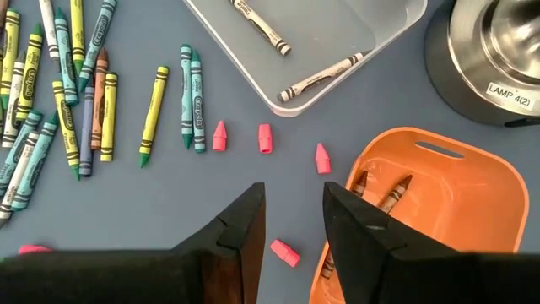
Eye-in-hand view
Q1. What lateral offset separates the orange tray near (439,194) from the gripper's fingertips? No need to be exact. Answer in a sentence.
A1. The lateral move that lines the hand up with the orange tray near (439,194) is 13 centimeters to the right.

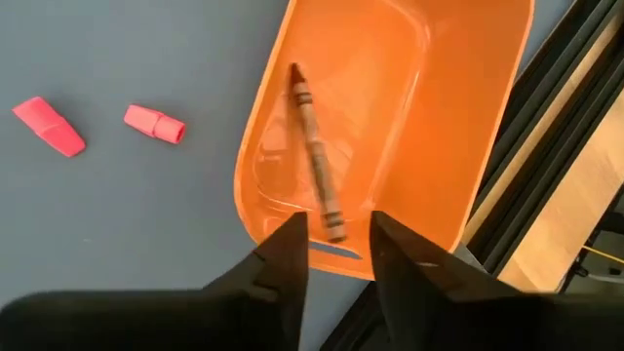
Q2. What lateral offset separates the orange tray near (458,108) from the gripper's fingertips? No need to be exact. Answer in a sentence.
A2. The lateral move that lines the hand up with the orange tray near (458,108) is 6 centimeters to the right.

